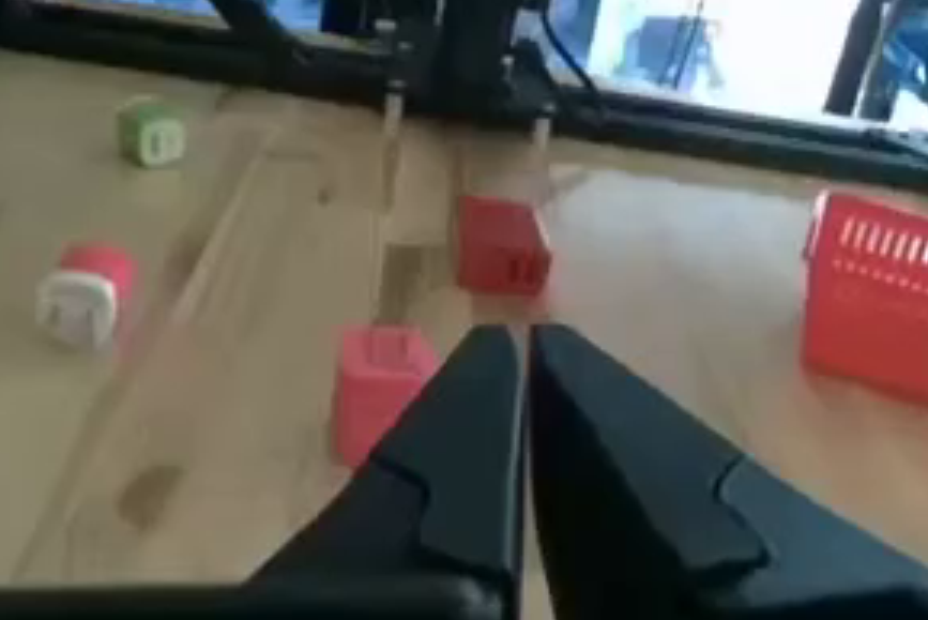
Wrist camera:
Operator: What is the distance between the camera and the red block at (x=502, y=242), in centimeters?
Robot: 51.4 centimeters
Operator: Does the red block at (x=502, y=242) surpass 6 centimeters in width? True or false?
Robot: false
